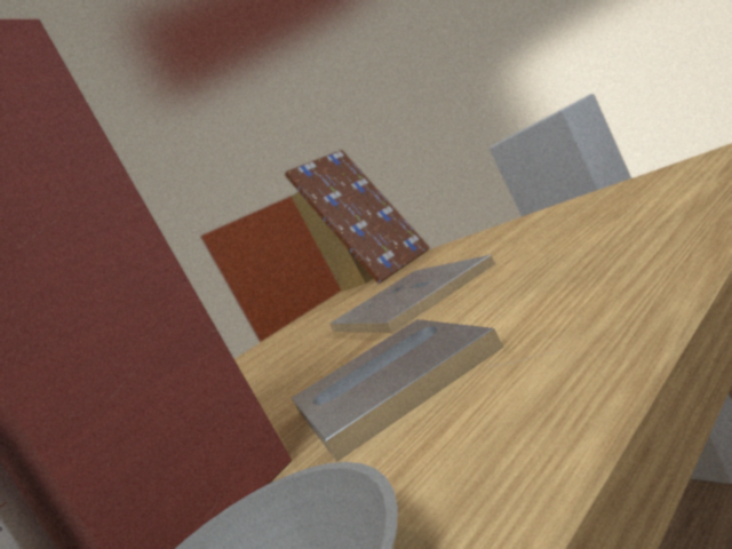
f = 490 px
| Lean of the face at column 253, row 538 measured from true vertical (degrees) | 51 degrees |
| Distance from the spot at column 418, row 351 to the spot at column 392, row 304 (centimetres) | 14 cm |
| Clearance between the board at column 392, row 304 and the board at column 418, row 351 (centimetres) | 4 cm |
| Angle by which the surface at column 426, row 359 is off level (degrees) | 0 degrees |
